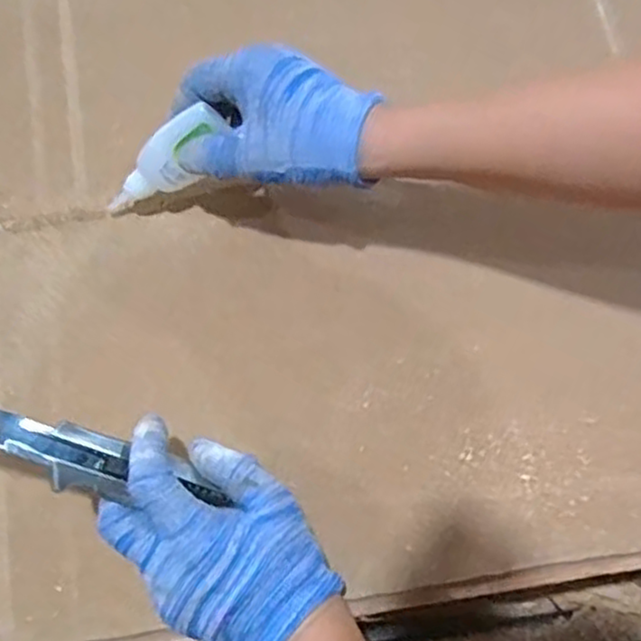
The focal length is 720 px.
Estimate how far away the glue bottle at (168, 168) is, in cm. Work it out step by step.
Opposite edges: (211, 105), (113, 213)
Actual size ≈ 9.0 cm
Size in the image = sqrt((211 - 113)^2 + (213 - 105)^2) = 146 px
Depth = focal length * actual size / size in the image = 720 * 9.0 / 146 = 44.4 cm
